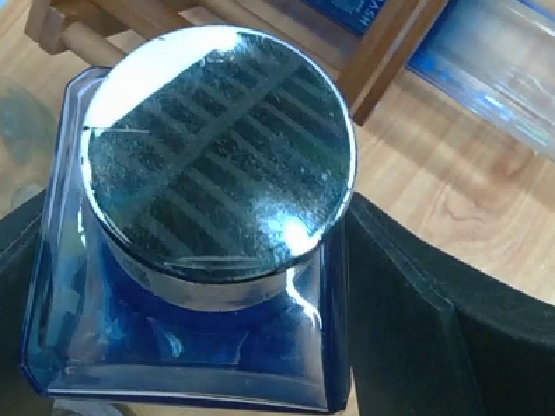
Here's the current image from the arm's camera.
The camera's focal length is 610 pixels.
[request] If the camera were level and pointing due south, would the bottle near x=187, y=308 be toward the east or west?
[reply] East
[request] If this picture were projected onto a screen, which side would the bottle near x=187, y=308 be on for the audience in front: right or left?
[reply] Left
